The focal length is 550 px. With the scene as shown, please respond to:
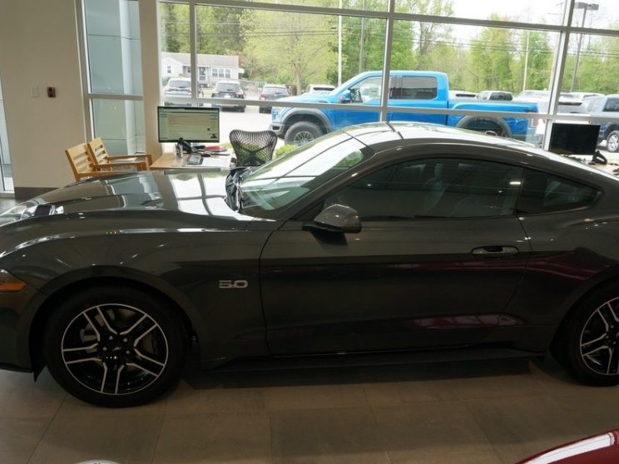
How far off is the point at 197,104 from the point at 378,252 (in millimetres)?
5386

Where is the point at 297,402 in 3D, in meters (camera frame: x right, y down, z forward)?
(-0.06, 0.85, 2.74)

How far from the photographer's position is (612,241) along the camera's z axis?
2678mm

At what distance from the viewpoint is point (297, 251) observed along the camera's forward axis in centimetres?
249

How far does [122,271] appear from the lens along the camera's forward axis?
2.43 m

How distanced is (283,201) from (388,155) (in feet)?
1.84

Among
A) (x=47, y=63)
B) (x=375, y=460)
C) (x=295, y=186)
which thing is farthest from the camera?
(x=47, y=63)

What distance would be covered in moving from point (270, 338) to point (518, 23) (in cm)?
654

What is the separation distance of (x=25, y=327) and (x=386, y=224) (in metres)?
1.67

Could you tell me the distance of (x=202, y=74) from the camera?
7304 mm

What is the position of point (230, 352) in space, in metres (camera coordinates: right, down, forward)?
(-0.37, 0.56, 2.58)

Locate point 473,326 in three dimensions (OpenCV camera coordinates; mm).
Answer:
(813, 467, 2669)

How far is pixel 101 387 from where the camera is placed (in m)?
2.60

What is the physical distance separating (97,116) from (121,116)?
0.91 ft

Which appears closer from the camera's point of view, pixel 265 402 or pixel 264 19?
pixel 265 402

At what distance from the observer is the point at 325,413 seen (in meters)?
2.65

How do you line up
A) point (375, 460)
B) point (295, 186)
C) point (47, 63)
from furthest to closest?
1. point (47, 63)
2. point (295, 186)
3. point (375, 460)

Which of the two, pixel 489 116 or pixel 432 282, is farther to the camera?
pixel 489 116

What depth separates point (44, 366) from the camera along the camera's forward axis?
2663 millimetres

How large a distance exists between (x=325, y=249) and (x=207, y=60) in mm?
5468

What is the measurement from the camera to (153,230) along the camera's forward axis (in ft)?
8.25

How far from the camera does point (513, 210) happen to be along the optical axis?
2.71 meters
